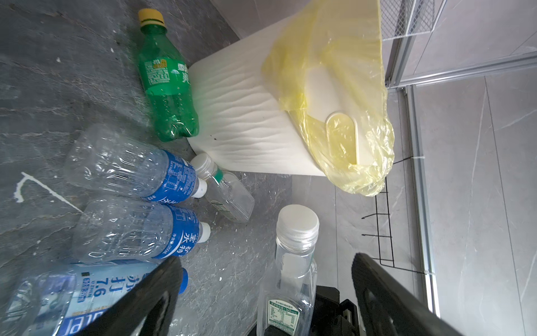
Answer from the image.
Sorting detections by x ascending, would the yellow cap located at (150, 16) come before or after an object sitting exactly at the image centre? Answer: Before.
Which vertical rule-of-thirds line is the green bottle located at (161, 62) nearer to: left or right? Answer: Left.
